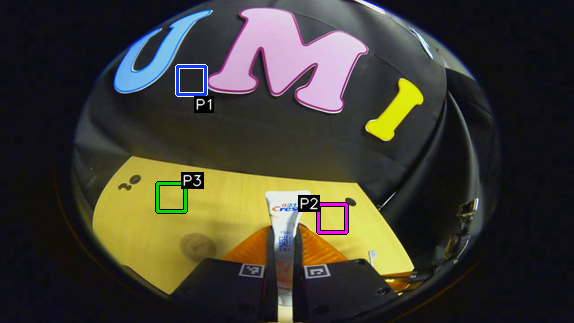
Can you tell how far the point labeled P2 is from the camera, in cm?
42.9
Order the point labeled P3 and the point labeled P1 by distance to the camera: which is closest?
point labeled P1
